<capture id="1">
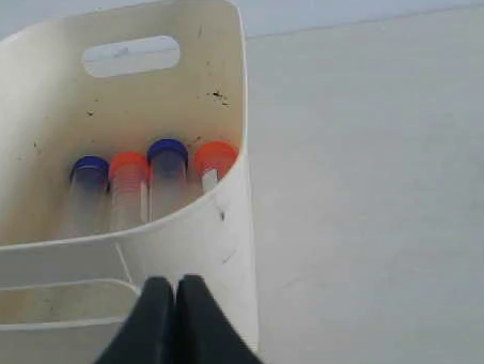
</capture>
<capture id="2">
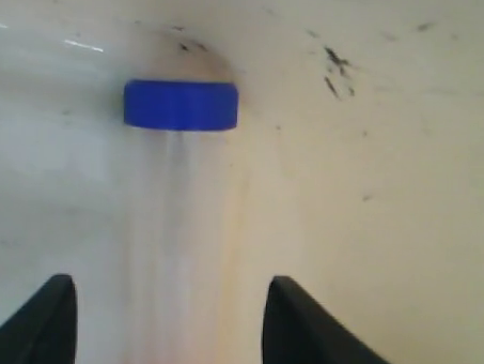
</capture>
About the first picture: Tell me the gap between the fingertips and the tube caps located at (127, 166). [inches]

12.5 in

